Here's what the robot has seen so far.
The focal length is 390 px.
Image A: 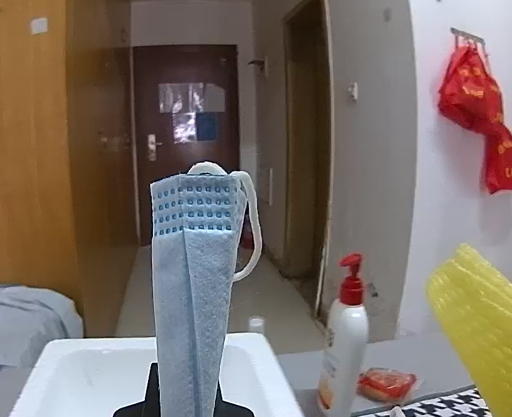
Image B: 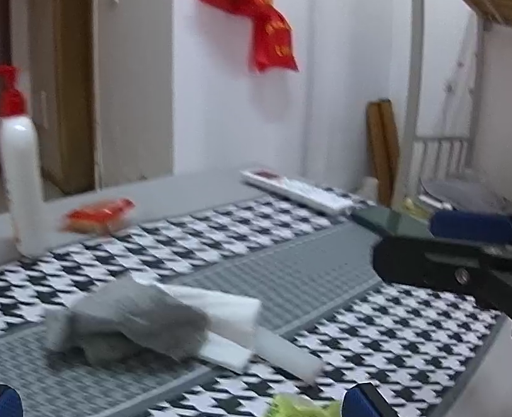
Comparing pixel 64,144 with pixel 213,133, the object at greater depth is pixel 64,144.
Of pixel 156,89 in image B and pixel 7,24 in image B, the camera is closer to pixel 156,89 in image B.
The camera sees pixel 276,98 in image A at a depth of 3.13 meters.
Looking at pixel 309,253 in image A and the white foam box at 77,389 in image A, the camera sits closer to the white foam box at 77,389 in image A.
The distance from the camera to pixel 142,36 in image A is 3.51 meters.
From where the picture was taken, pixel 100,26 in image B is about 1.79 meters away.
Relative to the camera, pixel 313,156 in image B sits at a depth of 2.07 meters.
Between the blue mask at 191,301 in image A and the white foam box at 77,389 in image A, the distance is 0.25 meters.
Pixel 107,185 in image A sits 2.04 meters from the camera.
